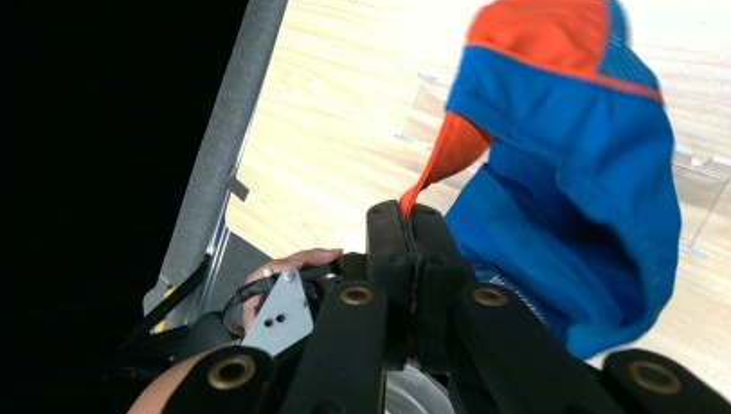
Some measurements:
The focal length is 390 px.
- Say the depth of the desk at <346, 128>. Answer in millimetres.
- The camera is 500mm from the desk at <346, 128>.
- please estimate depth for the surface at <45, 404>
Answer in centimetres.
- The camera is 114.5cm from the surface at <45, 404>.
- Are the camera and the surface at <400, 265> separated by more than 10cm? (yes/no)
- No
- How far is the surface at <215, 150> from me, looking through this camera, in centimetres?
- It's 149.4cm away.
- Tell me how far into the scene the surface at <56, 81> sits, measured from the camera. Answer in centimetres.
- The depth is 104.1cm.
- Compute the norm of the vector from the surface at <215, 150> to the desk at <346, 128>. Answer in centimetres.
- My estimate is 114.2cm.
